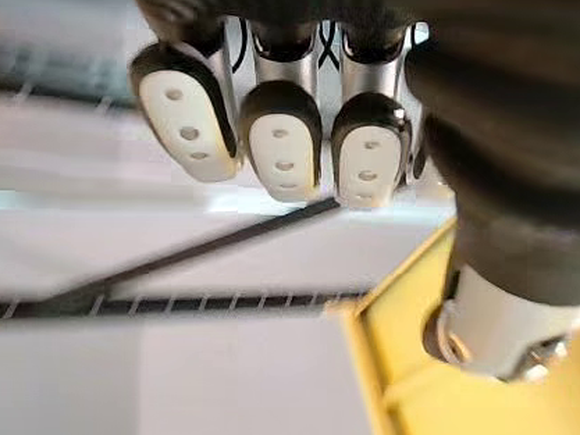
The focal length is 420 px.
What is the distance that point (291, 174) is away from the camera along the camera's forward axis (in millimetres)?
123

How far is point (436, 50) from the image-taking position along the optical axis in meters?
0.06

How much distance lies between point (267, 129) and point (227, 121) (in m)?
0.01

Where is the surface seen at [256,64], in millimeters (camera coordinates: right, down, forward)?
(-9, -42, 117)

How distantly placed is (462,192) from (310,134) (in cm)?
5.3

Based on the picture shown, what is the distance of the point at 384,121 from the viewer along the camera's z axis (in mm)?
102

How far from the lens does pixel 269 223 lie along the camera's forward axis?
608 millimetres

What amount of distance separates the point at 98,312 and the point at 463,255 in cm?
70.3

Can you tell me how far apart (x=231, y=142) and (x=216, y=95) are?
0.062 ft

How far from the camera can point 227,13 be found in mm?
80

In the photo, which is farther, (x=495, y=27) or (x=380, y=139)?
(x=380, y=139)

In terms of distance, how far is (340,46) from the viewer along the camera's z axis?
106 millimetres

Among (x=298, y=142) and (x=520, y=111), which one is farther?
(x=298, y=142)

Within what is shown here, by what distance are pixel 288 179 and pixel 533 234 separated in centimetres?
7.4

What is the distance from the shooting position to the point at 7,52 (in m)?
0.36

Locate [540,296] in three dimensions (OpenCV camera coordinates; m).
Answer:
(0.051, 0.016, 0.081)

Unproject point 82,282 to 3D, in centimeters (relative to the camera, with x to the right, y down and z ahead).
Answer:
(-29.1, 9.4, 63.9)

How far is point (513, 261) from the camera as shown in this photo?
0.248ft

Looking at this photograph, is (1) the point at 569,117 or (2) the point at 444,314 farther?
(2) the point at 444,314

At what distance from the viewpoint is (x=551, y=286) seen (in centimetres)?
7.7

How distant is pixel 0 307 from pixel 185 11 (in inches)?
27.10
